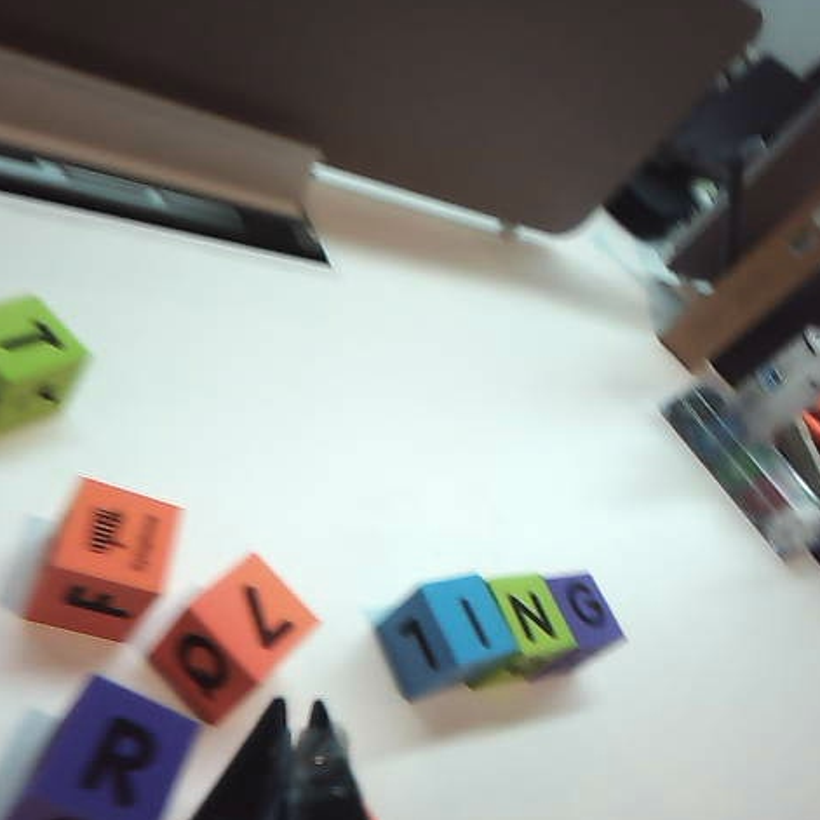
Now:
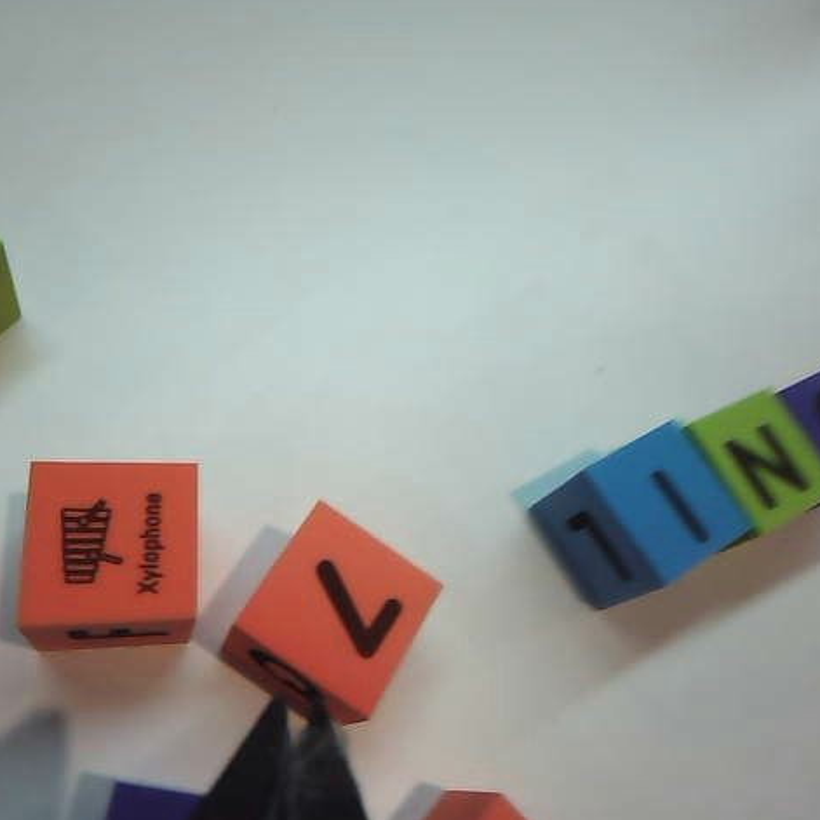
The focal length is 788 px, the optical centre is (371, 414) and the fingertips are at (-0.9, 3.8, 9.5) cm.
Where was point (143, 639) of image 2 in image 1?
[101, 622]
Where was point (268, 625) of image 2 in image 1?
[210, 613]
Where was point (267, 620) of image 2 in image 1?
[209, 610]
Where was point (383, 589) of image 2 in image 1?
[283, 613]
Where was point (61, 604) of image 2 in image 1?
[83, 561]
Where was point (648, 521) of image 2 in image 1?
[454, 625]
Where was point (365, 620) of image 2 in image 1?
[268, 627]
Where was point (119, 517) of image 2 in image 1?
[129, 523]
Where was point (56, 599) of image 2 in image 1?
[80, 557]
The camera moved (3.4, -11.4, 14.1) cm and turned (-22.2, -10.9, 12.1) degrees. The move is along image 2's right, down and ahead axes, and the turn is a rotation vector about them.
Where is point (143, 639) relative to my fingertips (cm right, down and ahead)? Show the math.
Same point in image 1: (101, 622)
Lens distortion: small
With the camera's turn undone = (101, 622) rotated by (22.2, 10.9, -12.1) degrees = (281, 344)
Disparity in y = 344 − 639 = -295 px
Pixels from centre = 344 − 414 = -70 px
Depth = (focal length × move down − pixels from centre × move ahead) / disparity = (788 × (-11.4) − (-70) × 14.1) / (-295) = (-8983.2 − (-987)) / (-295) = -7996.2 / (-295) = 27.1 cm
Right of the camera = (x − centre x) × depth / focal length = (143 − 371) × 27.1 / 788 = -7.8 cm
Down from the camera = (y − centre y) × depth / focal length = (639 − 414) × 27.1 / 788 = 7.7 cm
From the fingertips = (right, down, depth) − fingertips = (-7.8, 7.7, 27.1) − (-0.9, 3.8, 9.5) = (-6.9, 3.9, 17.6) cm
Between the fingers? no
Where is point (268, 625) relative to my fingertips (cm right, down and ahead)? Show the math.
Same point in image 1: (210, 613)
Lens distortion: small
With the camera's turn undone = (210, 613) rotated by (22.2, 10.9, -12.1) degrees = (376, 316)
Disparity in y = 316 − 625 = -309 px
Pixels from centre = 316 − 414 = -98 px
Depth = (focal length × move down − pixels from centre × move ahead) / disparity = (788 × (-11.4) − (-98) × 14.1) / (-309) = (-8983.2 − (-1381.8)) / (-309) = -7601.4 / (-309) = 24.6 cm
Right of the camera = (x − centre x) × depth / focal length = (268 − 371) × 24.6 / 788 = -3.2 cm
Down from the camera = (y − centre y) × depth / focal length = (625 − 414) × 24.6 / 788 = 6.6 cm
From the fingertips = (right, down, depth) − fingertips = (-3.2, 6.6, 24.6) − (-0.9, 3.8, 9.5) = (-2.3, 2.8, 15.1) cm
Between the fingers? no
